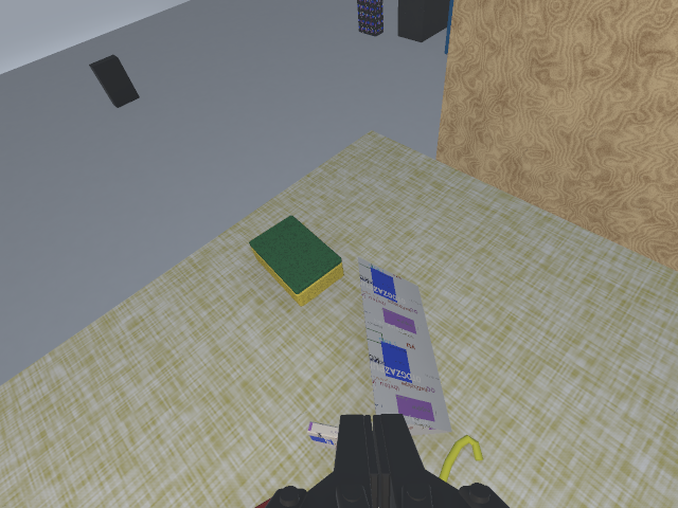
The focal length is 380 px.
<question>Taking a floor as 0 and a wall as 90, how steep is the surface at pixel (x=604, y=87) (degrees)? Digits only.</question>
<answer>90</answer>
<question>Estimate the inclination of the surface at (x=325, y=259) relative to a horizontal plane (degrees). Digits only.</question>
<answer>0</answer>
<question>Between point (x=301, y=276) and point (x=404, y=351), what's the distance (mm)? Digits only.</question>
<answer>118</answer>
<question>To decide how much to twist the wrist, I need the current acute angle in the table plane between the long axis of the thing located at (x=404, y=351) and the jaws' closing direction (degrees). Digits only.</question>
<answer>87</answer>
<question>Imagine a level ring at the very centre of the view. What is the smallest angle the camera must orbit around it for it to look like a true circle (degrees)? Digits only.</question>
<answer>39</answer>
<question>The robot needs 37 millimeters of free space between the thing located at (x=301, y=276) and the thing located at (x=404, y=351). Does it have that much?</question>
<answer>Nope.</answer>
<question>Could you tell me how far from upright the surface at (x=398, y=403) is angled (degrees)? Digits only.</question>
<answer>44</answer>
